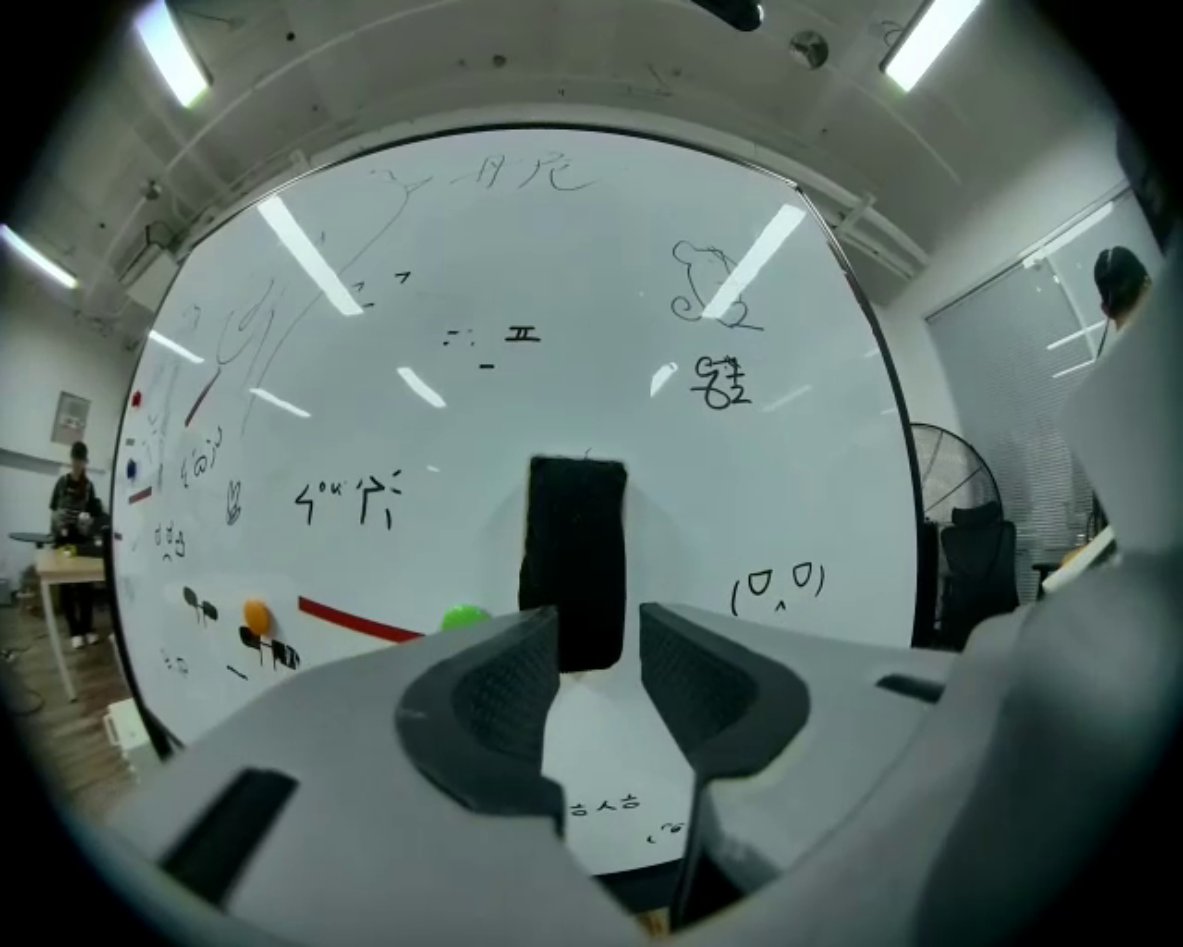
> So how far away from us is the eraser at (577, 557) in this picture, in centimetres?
13.0
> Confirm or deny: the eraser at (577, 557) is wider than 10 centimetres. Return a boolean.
false
